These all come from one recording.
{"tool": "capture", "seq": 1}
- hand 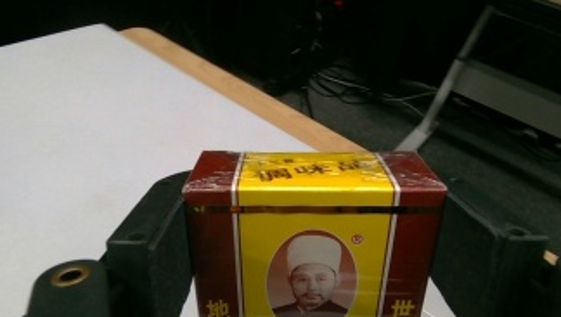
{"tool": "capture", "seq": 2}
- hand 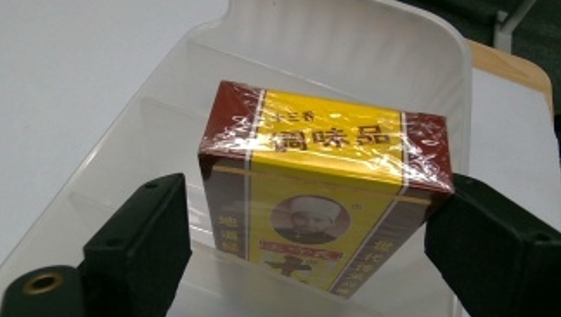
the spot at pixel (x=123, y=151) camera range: 7.0 inches.
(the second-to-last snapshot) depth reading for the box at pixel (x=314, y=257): 3.5 inches.
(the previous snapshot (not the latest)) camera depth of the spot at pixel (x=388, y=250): 3.5 inches.
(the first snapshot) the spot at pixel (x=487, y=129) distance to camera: 74.7 inches.
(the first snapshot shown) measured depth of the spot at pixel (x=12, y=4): 37.8 inches.
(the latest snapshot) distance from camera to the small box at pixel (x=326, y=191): 3.3 inches.
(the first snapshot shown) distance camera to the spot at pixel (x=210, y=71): 21.6 inches.
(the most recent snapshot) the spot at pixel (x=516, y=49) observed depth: 62.5 inches.
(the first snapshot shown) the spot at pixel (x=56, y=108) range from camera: 15.8 inches.
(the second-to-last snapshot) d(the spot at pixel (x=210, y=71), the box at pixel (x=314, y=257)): 19.5 inches.
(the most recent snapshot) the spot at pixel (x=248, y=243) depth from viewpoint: 4.8 inches.
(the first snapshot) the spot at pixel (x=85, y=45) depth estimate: 19.8 inches.
